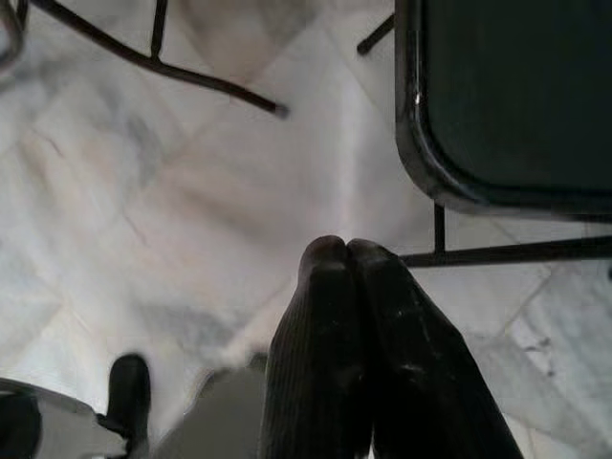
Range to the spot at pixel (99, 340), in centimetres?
~68.5 cm
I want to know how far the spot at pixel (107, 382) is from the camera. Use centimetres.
~67.5 cm
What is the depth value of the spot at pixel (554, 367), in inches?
~26.2 in
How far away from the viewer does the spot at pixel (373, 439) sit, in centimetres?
~6.3 cm
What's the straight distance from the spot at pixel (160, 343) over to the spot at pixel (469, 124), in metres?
~0.618 m
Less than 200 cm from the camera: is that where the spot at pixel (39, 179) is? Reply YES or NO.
YES
